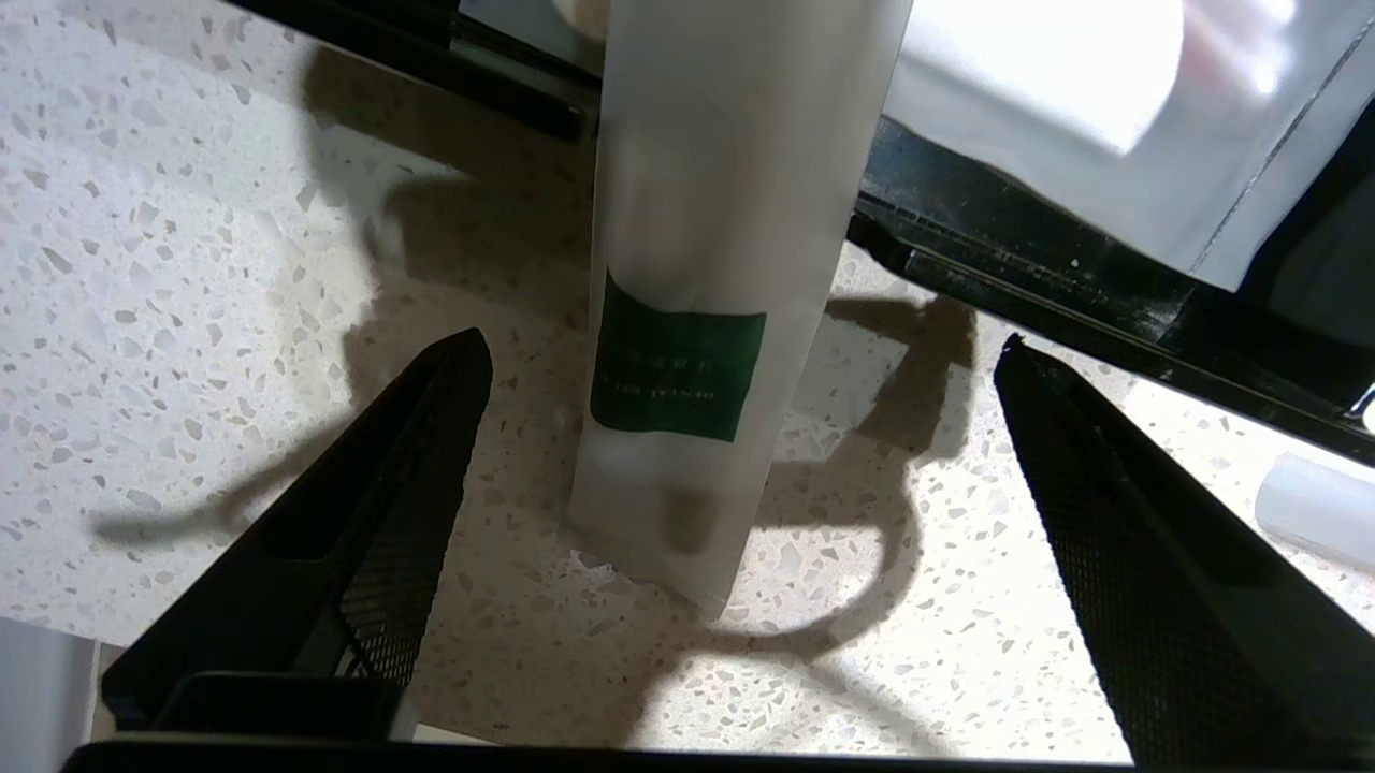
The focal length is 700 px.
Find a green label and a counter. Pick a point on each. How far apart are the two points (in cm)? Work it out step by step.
Green label: pixel (676, 369), depth ≈ 10.6 cm
Counter: pixel (162, 267), depth ≈ 13.8 cm
Difference across the image ≈ 10.5 cm
Depth difference = 13.8 − 10.6 = 3.2 cm
Total distance = √(difference across the image² + depth difference²) = √(10.5² + 3.2²) = 11.0 cm
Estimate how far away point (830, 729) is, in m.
0.187
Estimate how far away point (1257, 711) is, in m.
0.064
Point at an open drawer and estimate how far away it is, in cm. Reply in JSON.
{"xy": [1075, 289], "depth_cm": 13.1}
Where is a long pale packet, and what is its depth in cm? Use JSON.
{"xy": [689, 310], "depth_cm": 9.9}
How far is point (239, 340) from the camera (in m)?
0.144
